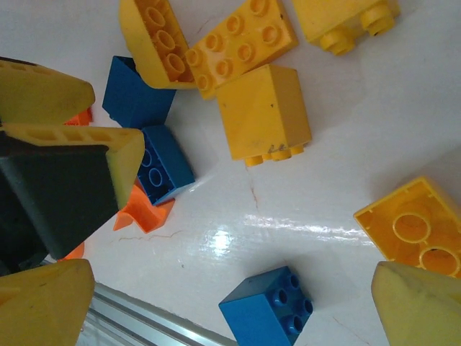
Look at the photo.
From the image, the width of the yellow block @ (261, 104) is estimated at 4.2 cm.
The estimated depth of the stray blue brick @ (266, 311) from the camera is 15.2 cm.
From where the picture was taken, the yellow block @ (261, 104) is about 12.7 cm away.
